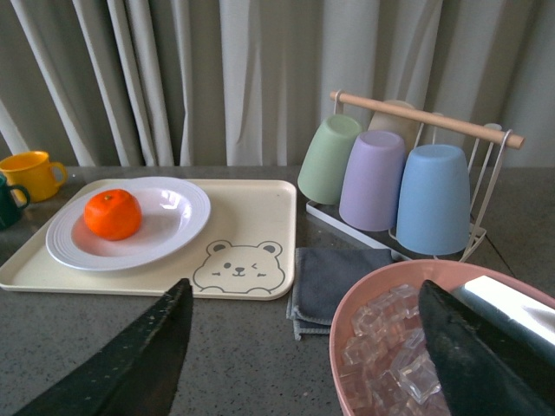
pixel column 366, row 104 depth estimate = 47.5 cm.
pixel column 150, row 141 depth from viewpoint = 68.4 cm.
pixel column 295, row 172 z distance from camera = 66.5 cm.
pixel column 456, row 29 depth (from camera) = 53.7 cm.
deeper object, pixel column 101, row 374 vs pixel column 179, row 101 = Pixel column 179, row 101.
